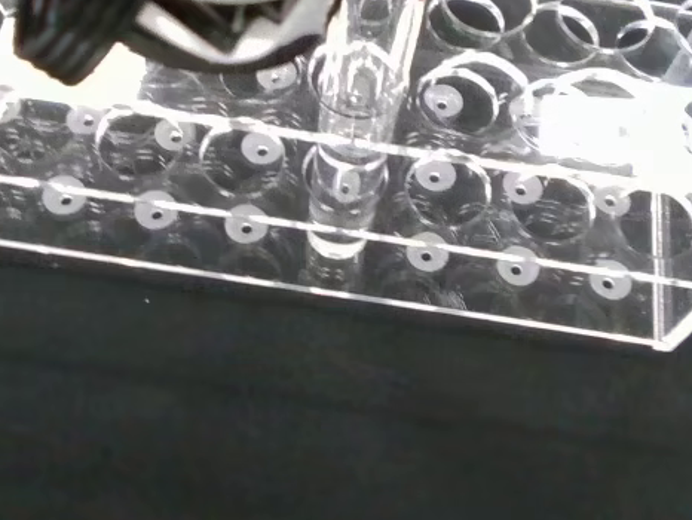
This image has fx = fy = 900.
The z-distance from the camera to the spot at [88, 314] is 8.9 inches.
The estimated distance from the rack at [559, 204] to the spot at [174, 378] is 4.1 inches.
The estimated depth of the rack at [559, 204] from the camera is 8.9 inches.
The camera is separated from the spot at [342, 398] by 8.7 inches.
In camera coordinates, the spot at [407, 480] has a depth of 8.4 inches.
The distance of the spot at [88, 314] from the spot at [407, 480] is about 3.5 inches.
